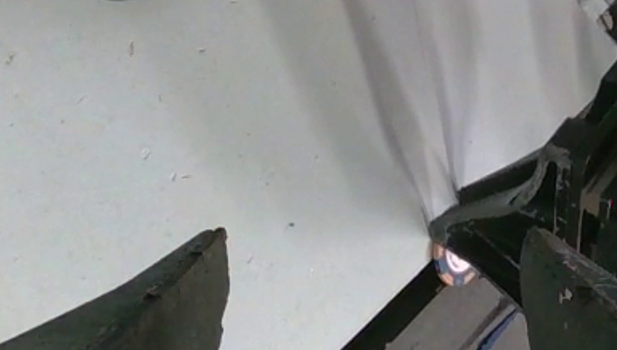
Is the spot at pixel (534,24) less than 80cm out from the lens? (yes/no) Yes.
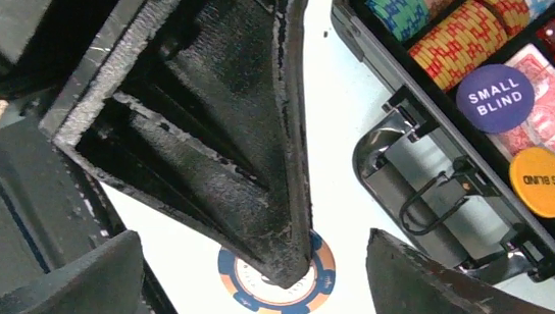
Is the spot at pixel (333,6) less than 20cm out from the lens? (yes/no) No.
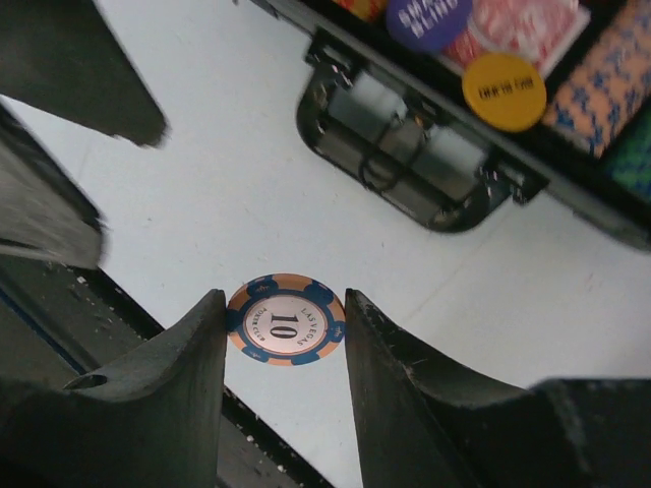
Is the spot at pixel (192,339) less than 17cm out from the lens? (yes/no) Yes.
